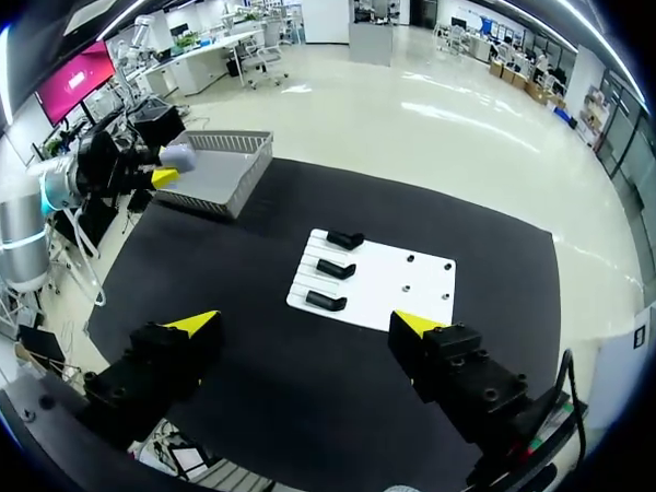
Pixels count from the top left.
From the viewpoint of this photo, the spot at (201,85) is 259.5 centimetres away.
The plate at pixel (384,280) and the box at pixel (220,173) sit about 49.6 centimetres from each other.
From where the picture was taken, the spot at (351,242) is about 41.3 centimetres away.
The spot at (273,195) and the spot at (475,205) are 49.0 centimetres apart.
